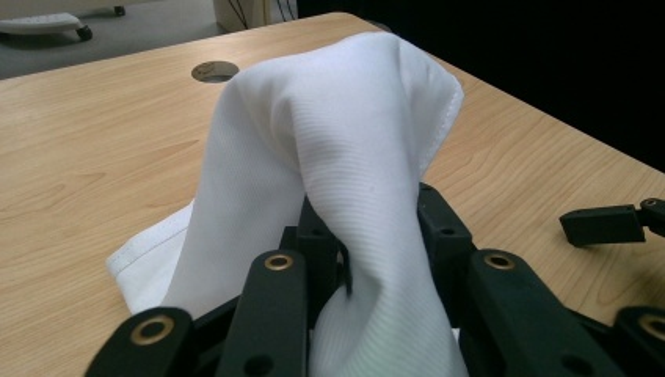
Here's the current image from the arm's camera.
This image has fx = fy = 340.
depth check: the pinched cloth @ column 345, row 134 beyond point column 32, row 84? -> No.
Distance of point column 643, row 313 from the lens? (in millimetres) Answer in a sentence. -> Point column 643, row 313 has a depth from the camera of 60 mm.
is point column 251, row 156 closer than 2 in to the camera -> No.
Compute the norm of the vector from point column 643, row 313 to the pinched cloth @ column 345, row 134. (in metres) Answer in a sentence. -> The straight-line distance between point column 643, row 313 and the pinched cloth @ column 345, row 134 is 0.065 m.
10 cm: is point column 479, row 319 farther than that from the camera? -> No.
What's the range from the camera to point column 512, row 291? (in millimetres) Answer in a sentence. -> Seen from the camera, point column 512, row 291 lies at a depth of 63 mm.
